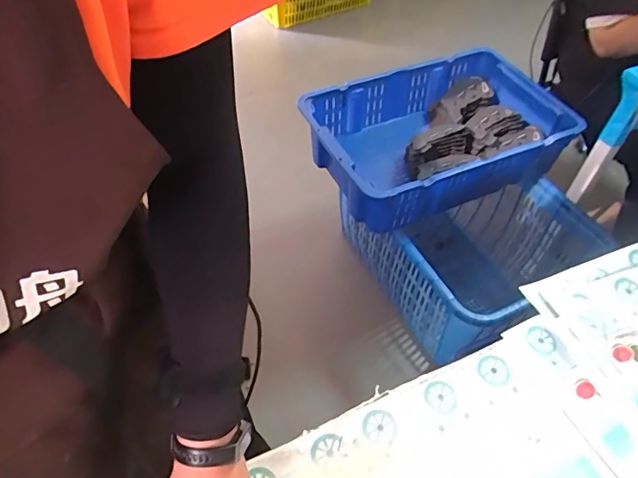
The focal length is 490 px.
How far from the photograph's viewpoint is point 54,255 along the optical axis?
26.5cm

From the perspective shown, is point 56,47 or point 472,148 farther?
point 472,148

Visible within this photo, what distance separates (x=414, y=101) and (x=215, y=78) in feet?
4.219

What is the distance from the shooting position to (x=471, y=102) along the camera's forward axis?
1510mm

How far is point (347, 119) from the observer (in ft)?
4.840

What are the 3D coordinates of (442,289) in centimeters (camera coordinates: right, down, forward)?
(29.2, 11.9, 114.8)

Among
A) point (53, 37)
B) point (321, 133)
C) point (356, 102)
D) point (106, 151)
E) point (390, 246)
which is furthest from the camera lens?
point (356, 102)

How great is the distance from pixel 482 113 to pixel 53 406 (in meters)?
1.481

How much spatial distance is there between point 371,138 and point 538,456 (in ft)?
3.717

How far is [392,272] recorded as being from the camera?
1430mm

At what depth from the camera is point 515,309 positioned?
113.5cm

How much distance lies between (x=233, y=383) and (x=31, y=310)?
201 mm

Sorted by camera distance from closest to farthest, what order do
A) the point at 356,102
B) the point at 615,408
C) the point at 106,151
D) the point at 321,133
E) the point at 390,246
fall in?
the point at 106,151 → the point at 615,408 → the point at 321,133 → the point at 390,246 → the point at 356,102

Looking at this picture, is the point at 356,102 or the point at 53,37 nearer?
the point at 53,37

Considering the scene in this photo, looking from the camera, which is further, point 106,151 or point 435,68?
point 435,68

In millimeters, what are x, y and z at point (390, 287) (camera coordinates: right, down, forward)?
(218, 148, 1482)

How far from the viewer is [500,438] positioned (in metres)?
0.561

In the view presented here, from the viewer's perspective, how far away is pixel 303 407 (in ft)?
4.361

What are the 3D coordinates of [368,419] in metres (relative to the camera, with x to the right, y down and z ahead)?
(0.058, 0.210, 0.567)

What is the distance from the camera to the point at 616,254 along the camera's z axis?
754 millimetres

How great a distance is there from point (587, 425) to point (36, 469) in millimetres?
573

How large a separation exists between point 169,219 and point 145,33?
0.192 m

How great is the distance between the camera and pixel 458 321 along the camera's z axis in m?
1.159
